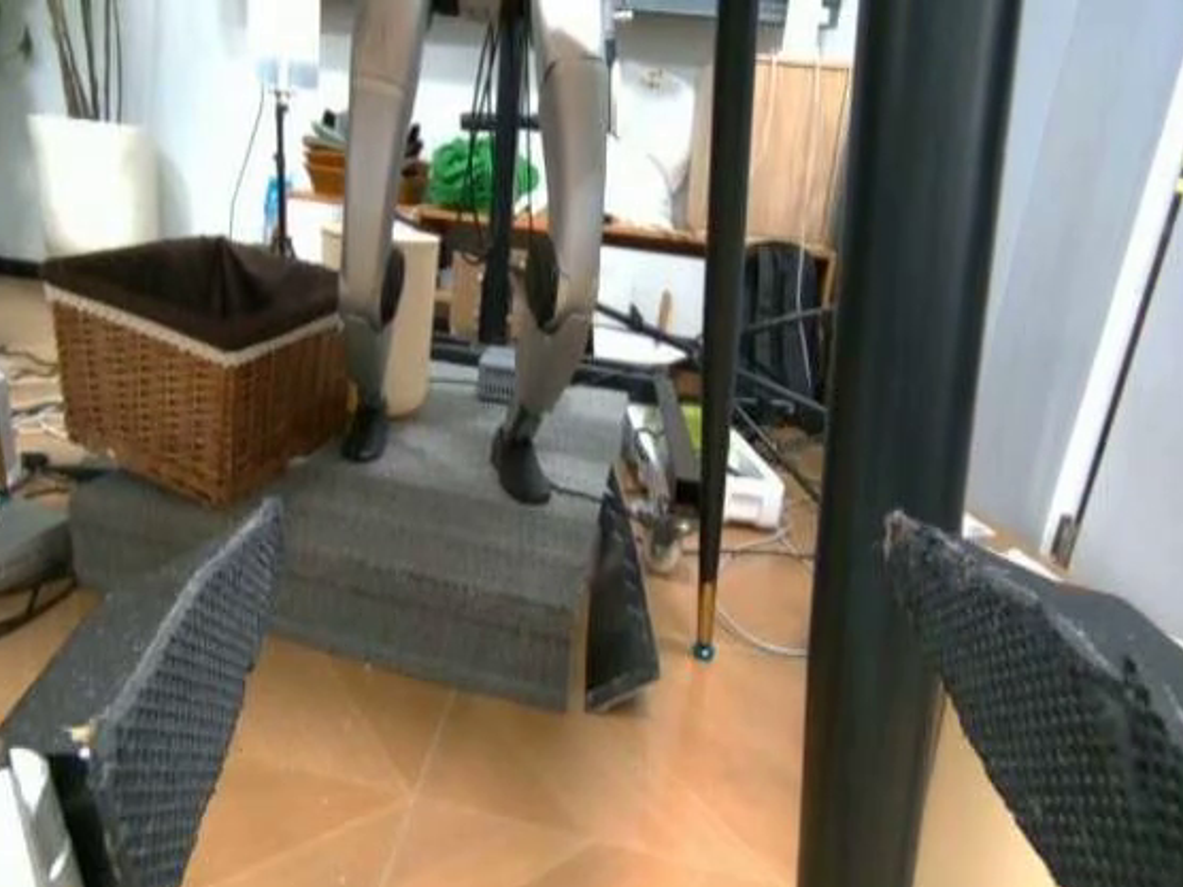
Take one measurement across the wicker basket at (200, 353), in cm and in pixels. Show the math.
True size ≈ 43.0 cm
Opposite edges: (183, 241), (223, 502)
Size in pixels = √((223 - 183)² + (502 - 241)²) = 264 px
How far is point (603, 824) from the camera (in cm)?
73.5
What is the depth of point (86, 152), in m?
2.254
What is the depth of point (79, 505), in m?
1.007
